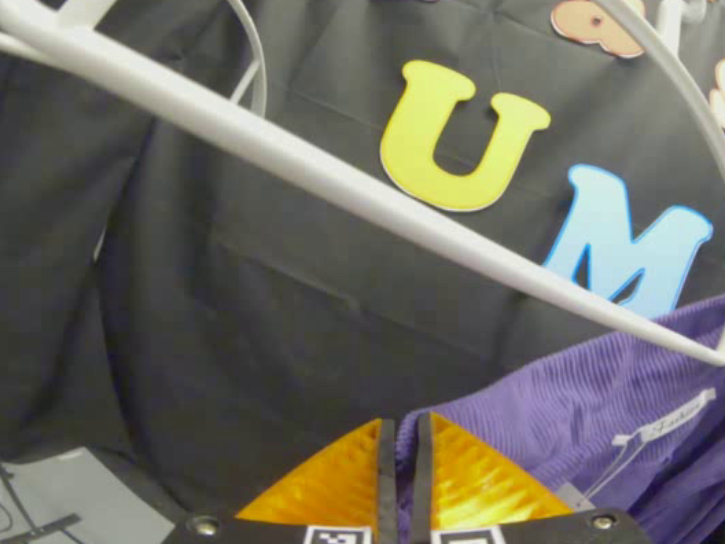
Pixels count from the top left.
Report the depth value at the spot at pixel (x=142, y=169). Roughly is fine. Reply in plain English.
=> The spot at pixel (x=142, y=169) is at a depth of 0.86 m.
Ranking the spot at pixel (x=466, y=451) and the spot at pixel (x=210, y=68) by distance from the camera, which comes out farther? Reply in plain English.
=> Depth comparison of the spot at pixel (x=466, y=451) and the spot at pixel (x=210, y=68): the farther is the spot at pixel (x=210, y=68).
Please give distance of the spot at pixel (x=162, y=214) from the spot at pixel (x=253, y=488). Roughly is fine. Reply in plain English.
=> Between the spot at pixel (x=162, y=214) and the spot at pixel (x=253, y=488), the distance is 0.83 m.
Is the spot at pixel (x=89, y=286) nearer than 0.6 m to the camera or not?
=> no
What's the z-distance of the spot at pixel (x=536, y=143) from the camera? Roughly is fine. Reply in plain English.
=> The spot at pixel (x=536, y=143) lies at roughly 0.75 m from the camera.
